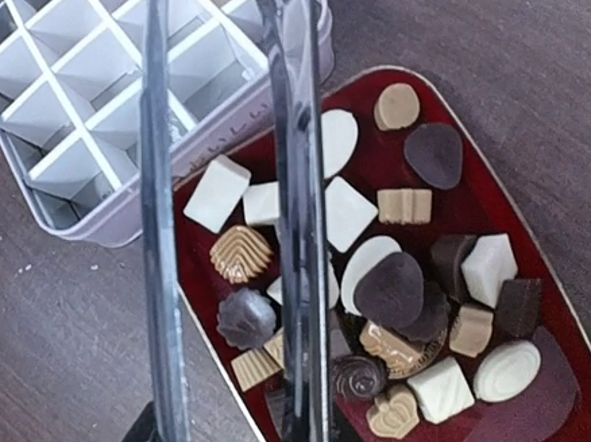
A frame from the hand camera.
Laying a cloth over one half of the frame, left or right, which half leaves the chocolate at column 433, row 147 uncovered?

left

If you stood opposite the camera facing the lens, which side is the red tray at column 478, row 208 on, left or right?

left

